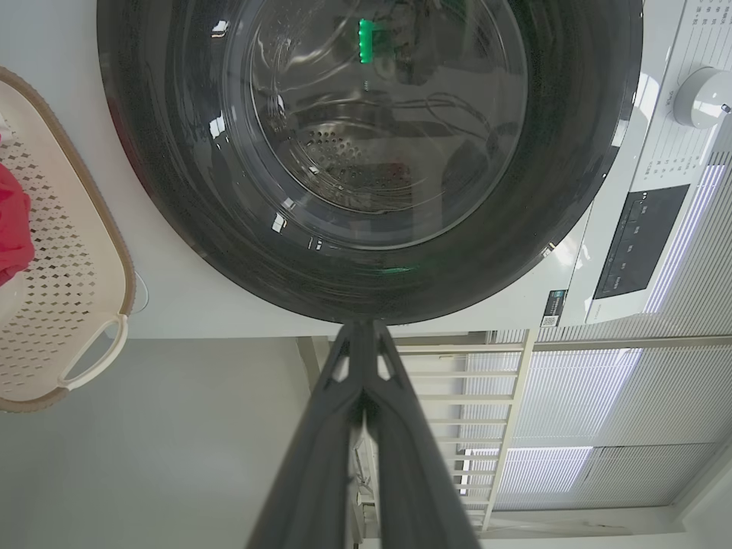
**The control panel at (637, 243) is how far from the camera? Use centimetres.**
41.7cm

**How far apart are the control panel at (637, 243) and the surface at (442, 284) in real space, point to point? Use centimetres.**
23.5cm

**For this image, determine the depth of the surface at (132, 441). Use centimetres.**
62.2cm

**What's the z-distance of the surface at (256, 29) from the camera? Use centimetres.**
33.8cm

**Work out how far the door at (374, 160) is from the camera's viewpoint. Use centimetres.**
40.9cm

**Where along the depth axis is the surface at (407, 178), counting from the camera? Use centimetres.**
40.8cm

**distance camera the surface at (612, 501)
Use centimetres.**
253.1cm

